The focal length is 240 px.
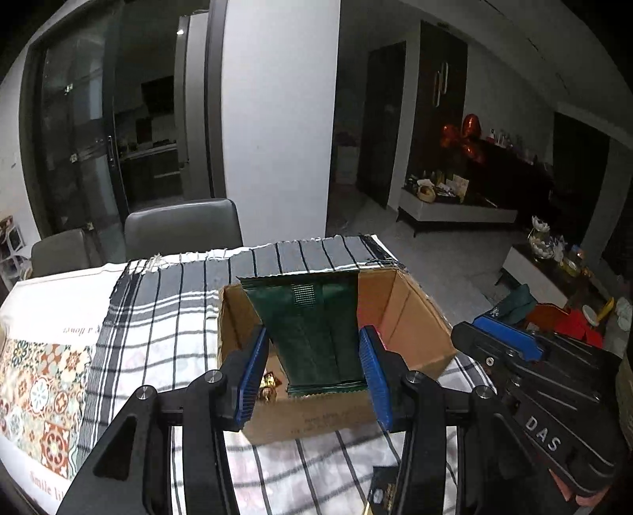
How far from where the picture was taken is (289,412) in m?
0.178

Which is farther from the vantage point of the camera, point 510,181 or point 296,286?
point 510,181

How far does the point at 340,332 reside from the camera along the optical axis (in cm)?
11.6

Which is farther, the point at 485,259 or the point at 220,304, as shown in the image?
the point at 485,259

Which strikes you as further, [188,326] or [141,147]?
[141,147]

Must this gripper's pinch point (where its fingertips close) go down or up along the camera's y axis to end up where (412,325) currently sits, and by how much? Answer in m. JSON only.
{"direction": "down", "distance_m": 0.037}

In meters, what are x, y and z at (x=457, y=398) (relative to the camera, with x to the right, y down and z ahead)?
(0.050, 0.045, 0.065)

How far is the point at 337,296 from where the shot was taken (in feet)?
0.357

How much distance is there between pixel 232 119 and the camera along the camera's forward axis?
1.008 m

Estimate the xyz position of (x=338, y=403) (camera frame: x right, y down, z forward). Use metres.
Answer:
(0.022, 0.117, 0.189)

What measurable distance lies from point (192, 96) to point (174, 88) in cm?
18.6

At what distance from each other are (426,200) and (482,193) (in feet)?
3.613

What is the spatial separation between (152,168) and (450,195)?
356.7cm

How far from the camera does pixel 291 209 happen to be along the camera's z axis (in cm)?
140.4

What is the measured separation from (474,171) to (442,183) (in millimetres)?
515

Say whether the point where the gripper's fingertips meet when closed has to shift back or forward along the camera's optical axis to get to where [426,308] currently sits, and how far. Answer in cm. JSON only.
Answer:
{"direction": "forward", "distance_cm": 13.3}

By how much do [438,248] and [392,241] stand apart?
1.556 feet

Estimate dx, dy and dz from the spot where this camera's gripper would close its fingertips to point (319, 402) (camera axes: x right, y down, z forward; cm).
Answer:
(0.5, 7.3, 4.6)

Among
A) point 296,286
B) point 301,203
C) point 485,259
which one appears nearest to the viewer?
point 296,286

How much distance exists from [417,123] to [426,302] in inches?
93.26

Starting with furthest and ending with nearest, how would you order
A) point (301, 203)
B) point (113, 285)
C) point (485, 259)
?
point (485, 259)
point (301, 203)
point (113, 285)

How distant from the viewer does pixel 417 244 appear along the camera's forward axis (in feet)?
7.071

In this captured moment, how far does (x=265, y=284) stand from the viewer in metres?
0.108

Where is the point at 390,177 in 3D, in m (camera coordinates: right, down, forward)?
(0.885, -1.059, 2.560)

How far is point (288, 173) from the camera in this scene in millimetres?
1265

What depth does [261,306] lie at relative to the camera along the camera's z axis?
0.112 meters

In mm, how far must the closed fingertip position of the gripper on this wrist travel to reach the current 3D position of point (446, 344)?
178
